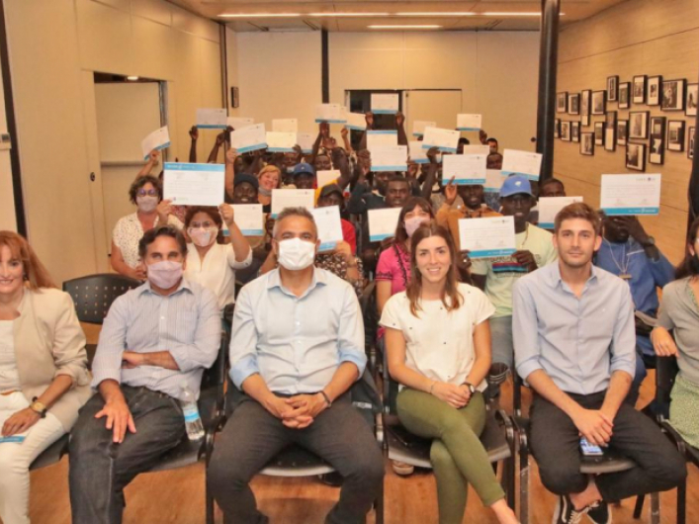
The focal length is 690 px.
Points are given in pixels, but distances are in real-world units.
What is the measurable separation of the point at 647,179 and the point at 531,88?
11.8m

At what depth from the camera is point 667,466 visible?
2.88 meters

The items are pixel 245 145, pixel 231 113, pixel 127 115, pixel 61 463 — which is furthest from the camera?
pixel 231 113

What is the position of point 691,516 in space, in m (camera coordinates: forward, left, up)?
(3.41, -1.70, -1.27)

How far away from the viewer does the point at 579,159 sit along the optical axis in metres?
13.2

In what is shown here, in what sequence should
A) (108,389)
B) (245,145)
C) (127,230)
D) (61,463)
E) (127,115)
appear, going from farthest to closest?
(127,115), (245,145), (127,230), (61,463), (108,389)

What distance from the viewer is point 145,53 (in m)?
9.65

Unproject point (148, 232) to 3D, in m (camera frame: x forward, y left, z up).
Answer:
(3.40, 0.99, 0.14)

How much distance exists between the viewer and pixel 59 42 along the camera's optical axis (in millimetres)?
7065

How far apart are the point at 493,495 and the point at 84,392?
197cm

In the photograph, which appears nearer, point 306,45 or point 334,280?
point 334,280

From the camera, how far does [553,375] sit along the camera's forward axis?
3.27m

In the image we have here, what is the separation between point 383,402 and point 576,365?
0.95 m

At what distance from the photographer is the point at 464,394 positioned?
122 inches

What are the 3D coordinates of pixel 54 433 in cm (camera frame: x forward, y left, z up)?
(308, 131, -76)

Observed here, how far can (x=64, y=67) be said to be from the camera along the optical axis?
7182 millimetres

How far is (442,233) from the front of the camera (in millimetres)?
3361

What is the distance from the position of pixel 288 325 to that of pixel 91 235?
5.27 metres

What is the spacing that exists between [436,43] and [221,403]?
43.9ft

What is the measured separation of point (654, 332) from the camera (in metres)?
3.28

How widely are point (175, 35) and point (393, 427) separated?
9.40 m

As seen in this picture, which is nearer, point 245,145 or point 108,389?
point 108,389

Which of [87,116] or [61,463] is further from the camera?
[87,116]
